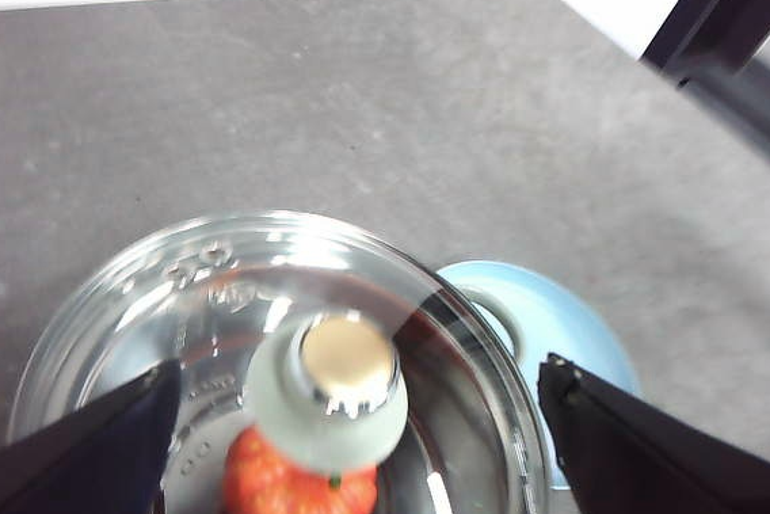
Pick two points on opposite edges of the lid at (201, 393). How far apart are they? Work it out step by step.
True size ≈ 24.4 cm
Edge pixels: (18, 393), (525, 393)
Apparent size = 525 - 18 = 507 px
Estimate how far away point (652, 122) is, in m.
0.810
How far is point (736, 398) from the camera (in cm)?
54.3
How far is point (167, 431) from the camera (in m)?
0.121
